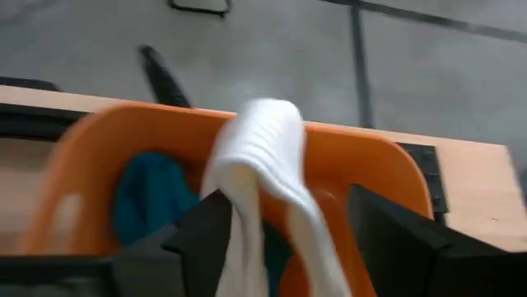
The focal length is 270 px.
The move that takes the tool tip to the white cloth located at <258, 177>, in its own frame, is 0.6 inches to the left, 0.3 inches up and 0.1 inches back.
